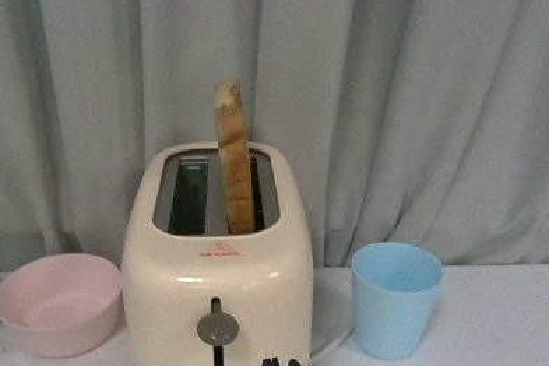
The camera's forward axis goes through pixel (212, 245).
[request] Taking the camera as the origin, where is the light blue cup? Express it as x, y, z in cm along x right, y down, z forward.
[reply] (16.9, 2.9, 51.0)
